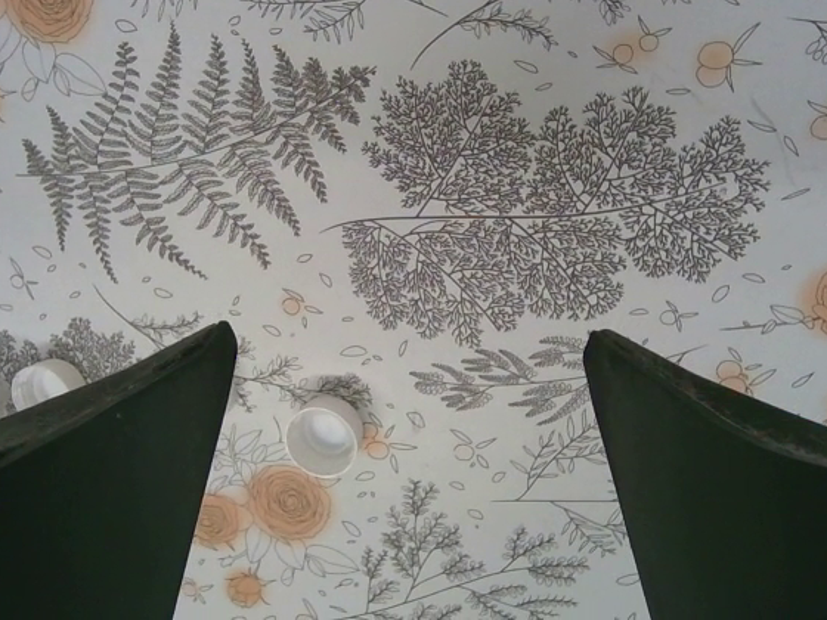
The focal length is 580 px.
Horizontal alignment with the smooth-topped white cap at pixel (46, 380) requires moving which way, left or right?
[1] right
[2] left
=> 2
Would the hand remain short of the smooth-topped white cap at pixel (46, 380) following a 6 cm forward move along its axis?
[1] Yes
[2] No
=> 2
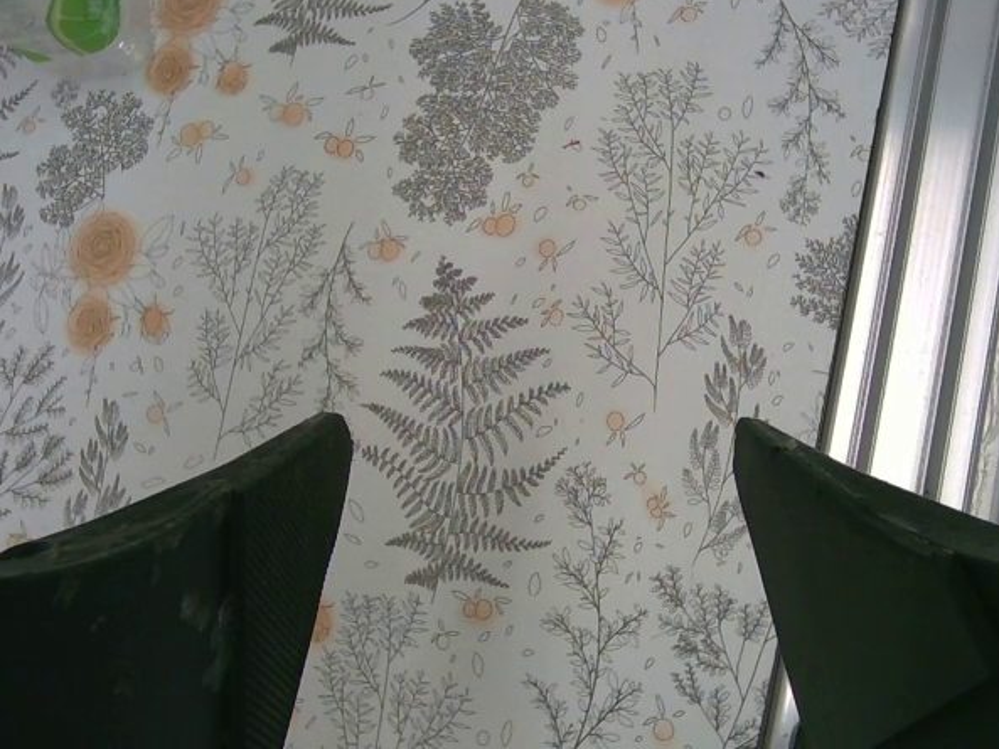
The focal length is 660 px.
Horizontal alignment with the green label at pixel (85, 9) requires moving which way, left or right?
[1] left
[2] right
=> 1
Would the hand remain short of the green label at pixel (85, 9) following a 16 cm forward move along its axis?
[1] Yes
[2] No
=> 1
